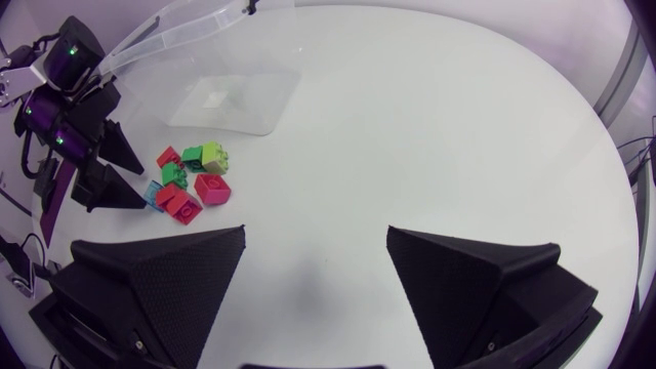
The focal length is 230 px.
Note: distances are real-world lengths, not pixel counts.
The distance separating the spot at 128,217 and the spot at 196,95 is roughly 0.25 m.
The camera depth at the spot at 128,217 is 0.27 m.
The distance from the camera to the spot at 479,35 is 0.38 m.
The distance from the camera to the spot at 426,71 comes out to 0.32 m.
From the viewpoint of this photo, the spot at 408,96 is 0.30 m away.
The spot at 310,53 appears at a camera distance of 0.39 m.
